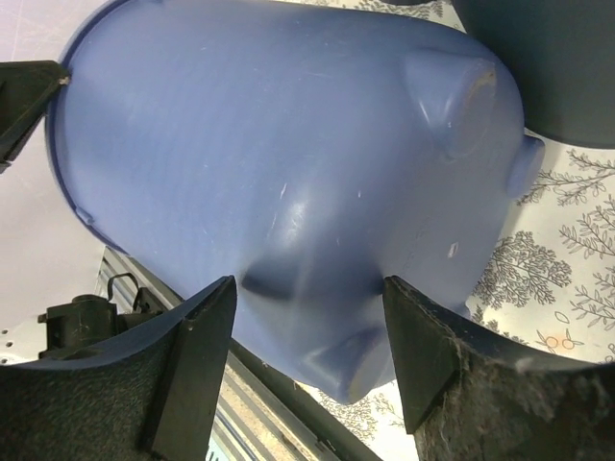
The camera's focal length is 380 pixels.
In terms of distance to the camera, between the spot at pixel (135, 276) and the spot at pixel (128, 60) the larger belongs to the spot at pixel (135, 276).
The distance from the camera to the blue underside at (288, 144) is 139 millimetres.
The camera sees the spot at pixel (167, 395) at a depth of 80 millimetres.
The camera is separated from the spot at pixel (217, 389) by 121 millimetres.
